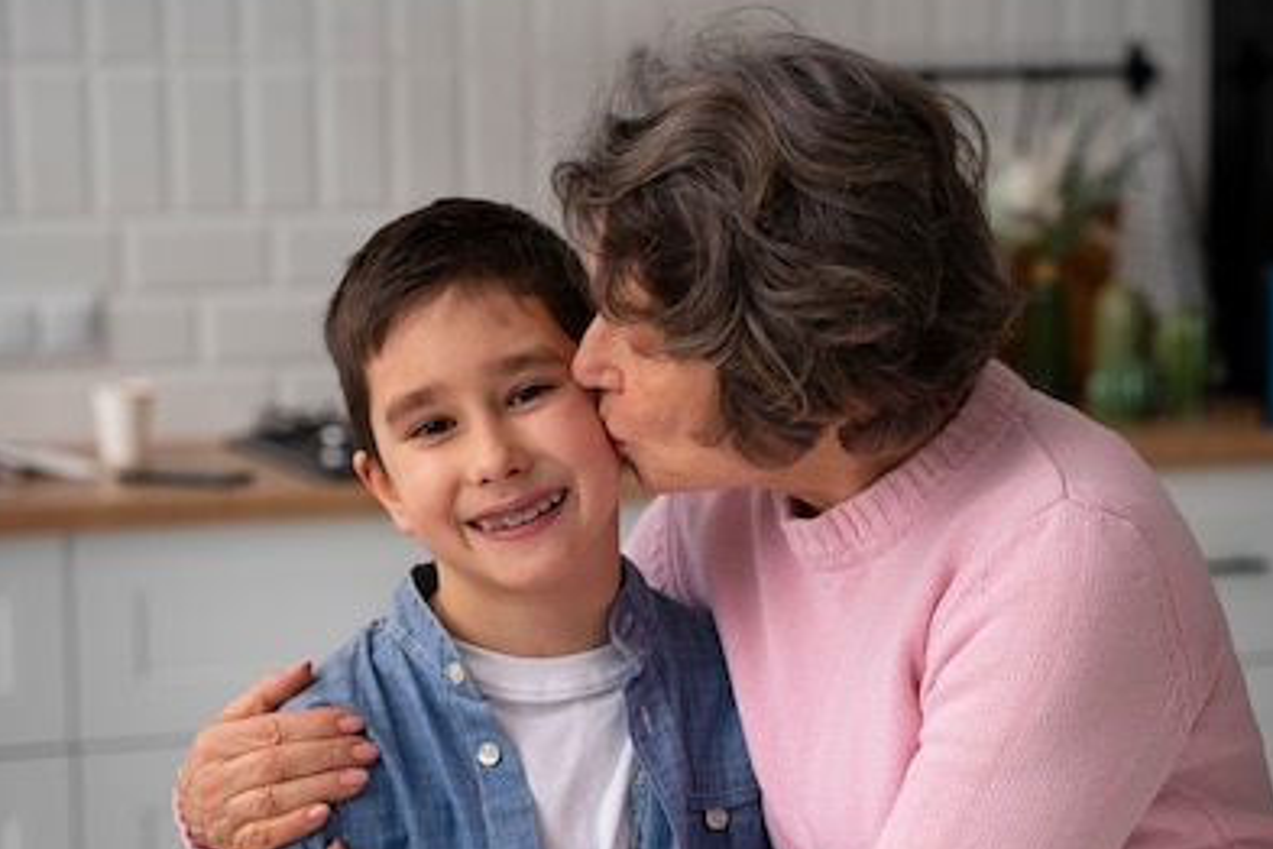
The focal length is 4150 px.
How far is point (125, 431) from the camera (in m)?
4.38
